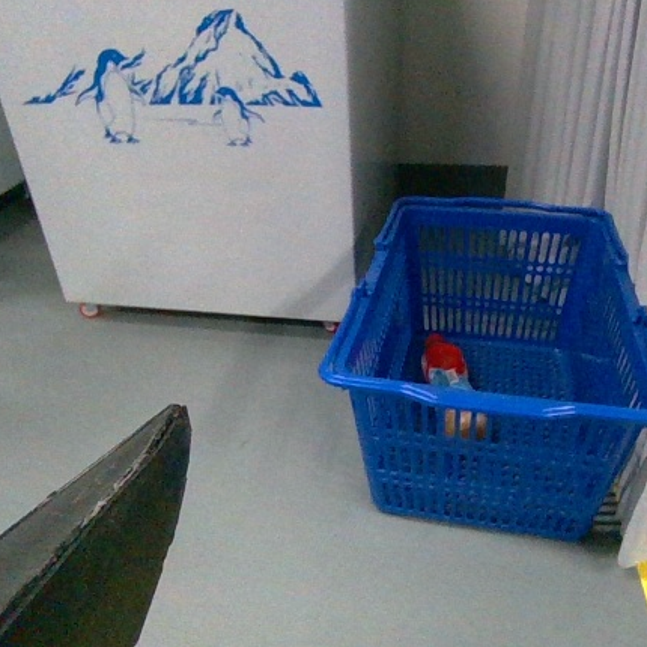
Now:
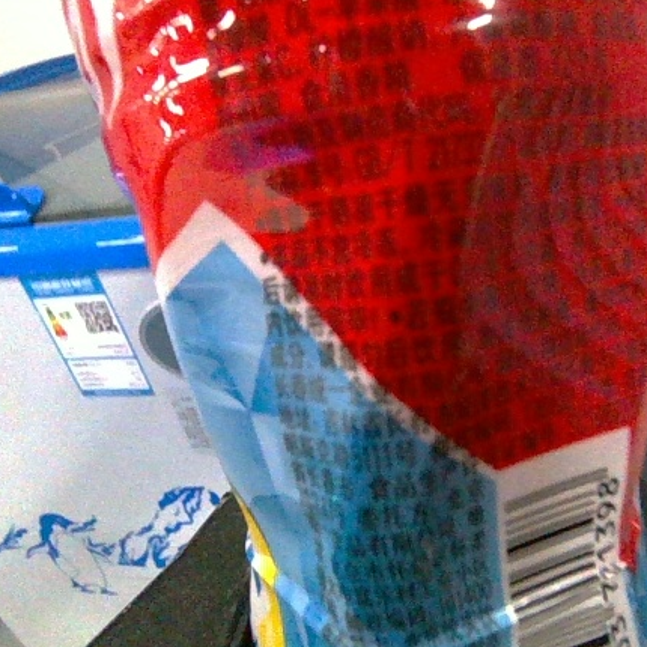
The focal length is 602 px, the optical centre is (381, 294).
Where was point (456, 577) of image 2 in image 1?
out of view
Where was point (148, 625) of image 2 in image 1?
on the gripper
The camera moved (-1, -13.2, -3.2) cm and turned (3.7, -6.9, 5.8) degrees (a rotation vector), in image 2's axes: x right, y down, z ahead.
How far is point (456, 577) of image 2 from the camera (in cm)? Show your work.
In image 1: out of view, so can't triangulate
Estimated depth ≈ 6.3 cm
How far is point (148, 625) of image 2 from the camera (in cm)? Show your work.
In image 1: it moves with the camera, so can't triangulate
Estimated depth ≈ 6.0 cm
